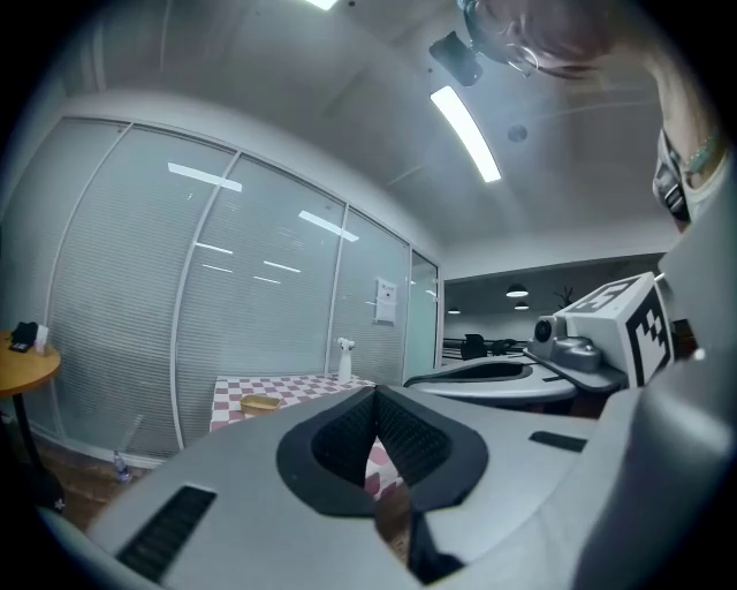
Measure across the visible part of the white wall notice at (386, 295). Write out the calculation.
Real size ≈ 44.7 cm
Endpoints: (385, 321), (387, 281)
Size in pixels = sqrt((387 - 385)^2 + (321 - 281)^2) = 40 px
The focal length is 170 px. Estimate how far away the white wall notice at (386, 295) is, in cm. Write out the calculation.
Distance from the camera = focal length * real size / size in pixels = 170 * 44.7 / 40 = 190.0 cm
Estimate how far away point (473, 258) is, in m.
2.57
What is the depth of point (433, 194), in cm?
227.9
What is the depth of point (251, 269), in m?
1.03
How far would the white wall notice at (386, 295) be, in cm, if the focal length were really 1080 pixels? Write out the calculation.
Distance from the camera = focal length * real size / size in pixels = 1080 * 44.7 / 40 = 1206.9 cm
